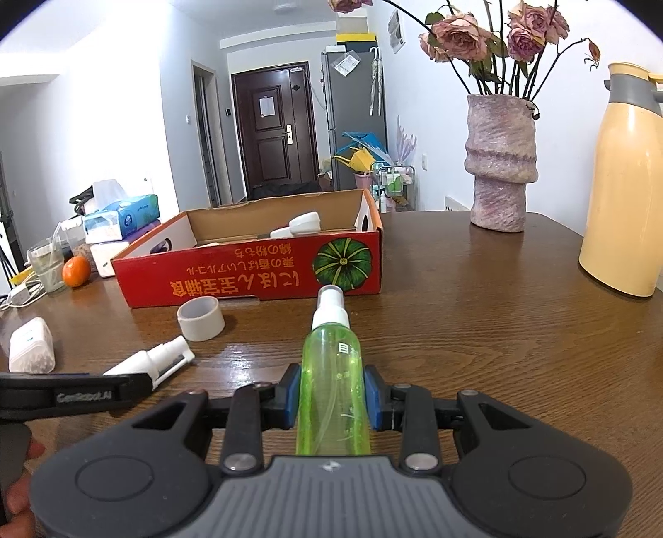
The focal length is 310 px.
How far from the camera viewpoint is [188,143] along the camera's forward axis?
2622 mm

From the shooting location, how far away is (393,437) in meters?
0.17

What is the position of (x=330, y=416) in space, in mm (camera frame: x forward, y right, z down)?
(109, -1, 44)

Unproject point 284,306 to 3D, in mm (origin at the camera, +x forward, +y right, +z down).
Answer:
(317, -50, 7)

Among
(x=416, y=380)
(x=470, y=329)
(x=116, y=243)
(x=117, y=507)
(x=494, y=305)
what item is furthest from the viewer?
(x=116, y=243)

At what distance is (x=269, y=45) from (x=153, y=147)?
8.783 ft

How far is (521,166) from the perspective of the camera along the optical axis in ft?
1.30

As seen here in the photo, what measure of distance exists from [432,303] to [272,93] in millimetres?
4680

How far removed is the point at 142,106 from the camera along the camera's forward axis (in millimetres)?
1943

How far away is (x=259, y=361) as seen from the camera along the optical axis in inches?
9.68

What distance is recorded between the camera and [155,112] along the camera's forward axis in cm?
199.6

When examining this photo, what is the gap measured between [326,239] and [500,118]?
360 millimetres

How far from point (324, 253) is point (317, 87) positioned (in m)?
4.56

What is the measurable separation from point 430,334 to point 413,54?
1958mm

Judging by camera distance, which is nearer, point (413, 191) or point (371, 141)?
point (413, 191)

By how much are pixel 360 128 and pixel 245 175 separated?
2.39 m

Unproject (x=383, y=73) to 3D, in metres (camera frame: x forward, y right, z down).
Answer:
(2.262, 0.466, -2.085)

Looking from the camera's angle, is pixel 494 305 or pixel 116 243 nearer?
pixel 494 305

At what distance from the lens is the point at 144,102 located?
1.93 m

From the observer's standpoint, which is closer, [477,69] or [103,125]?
[477,69]

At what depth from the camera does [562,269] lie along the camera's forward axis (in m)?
0.34

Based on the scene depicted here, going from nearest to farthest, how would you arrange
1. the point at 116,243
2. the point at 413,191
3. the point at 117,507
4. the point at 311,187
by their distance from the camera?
the point at 117,507, the point at 116,243, the point at 311,187, the point at 413,191

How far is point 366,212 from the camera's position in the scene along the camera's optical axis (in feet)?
1.37
